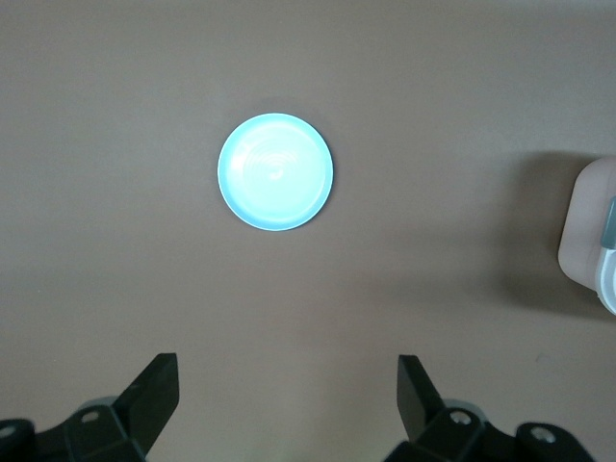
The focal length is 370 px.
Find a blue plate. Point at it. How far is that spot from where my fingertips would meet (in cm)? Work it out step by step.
Where the fingertips would meet: at (287, 376), depth: about 16.4 cm
Blue plate: at (275, 172), depth: about 60.4 cm
Forward = object depth - fingertip depth = 60.4 - 16.4 = 44.0 cm
Right of the fingertips: about -4.7 cm
Down from the fingertips: about -16.3 cm
Total distance = sqrt(forward^2 + right^2 + down^2) = sqrt(44.0^2 + (-4.7)^2 + (-16.3)^2) = 47.2 cm
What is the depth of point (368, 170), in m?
0.602
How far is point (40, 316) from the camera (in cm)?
67.3
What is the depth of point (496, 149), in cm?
58.5
